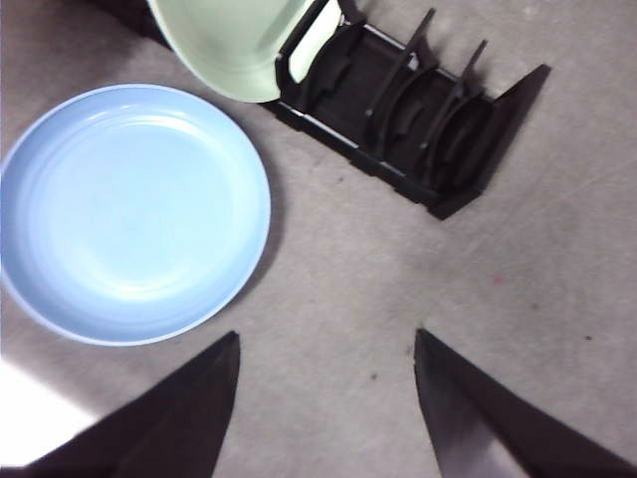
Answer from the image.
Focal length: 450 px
Estimate the distance between the camera and the grey felt-like counter at (x=398, y=269). Roughly is fine.
around 38 centimetres
I want to know how far the spot at (x=128, y=105) is from the camera. Roughly is fine.
around 36 centimetres
Along the viewing direction, how far away is the spot at (x=15, y=267)? Roughly is fine.
around 32 centimetres
What's the distance from my viewpoint to the spot at (x=604, y=275)? Roughly is fine.
around 39 centimetres
Measured from the camera, is the spot at (x=349, y=55) farther than the spot at (x=215, y=395)? Answer yes or no.
yes
Roughly how far is the spot at (x=604, y=275) from the grey felt-like counter at (x=398, y=269) in the actual scene? Roughly is fine.
around 18 centimetres
